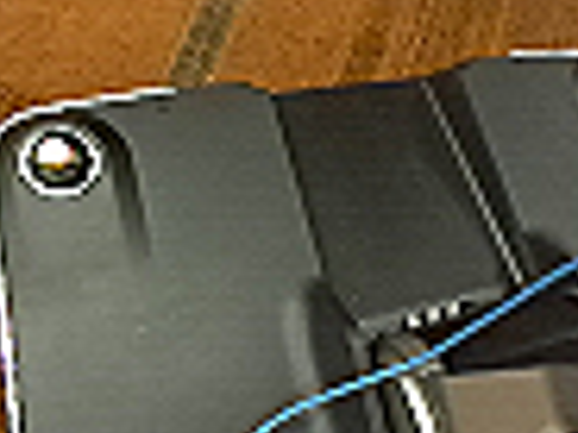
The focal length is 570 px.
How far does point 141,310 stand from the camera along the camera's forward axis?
16.17 inches

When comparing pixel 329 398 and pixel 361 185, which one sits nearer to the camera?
pixel 329 398

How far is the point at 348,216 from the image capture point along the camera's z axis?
494mm

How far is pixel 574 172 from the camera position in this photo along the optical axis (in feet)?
1.749

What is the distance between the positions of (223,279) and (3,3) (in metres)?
0.484

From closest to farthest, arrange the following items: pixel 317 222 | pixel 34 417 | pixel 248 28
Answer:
pixel 34 417
pixel 317 222
pixel 248 28

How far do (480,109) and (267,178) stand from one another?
0.743 ft

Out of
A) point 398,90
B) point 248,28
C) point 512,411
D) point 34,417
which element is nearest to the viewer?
point 512,411

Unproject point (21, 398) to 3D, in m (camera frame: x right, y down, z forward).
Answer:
(-0.174, 0.120, 0.385)

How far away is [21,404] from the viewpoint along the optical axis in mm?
384

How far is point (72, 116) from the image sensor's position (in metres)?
0.453

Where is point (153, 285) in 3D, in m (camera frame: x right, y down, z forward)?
(-0.096, 0.050, 0.418)

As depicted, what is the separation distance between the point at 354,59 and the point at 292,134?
0.602 ft

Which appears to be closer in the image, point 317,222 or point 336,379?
point 336,379

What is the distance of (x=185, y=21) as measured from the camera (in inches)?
30.46

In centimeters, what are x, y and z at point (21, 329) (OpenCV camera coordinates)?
(-17.9, 7.7, 39.8)

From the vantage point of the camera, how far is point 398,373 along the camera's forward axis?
1.127 feet

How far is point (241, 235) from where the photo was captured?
0.439 metres

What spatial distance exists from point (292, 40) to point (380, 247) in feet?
1.122

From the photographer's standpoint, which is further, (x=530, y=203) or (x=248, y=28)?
(x=248, y=28)

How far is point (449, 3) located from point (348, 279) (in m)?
0.536

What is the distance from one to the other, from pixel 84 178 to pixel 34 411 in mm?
163

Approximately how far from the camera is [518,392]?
0.949ft
